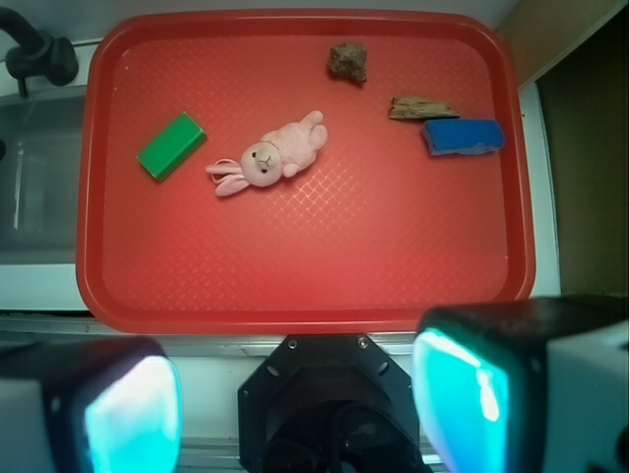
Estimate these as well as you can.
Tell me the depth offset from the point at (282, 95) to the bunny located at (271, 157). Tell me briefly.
About -1.9 inches.
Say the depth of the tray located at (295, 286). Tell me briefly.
11.4 inches from the camera.
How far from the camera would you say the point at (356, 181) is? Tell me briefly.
Depth: 11.8 inches.
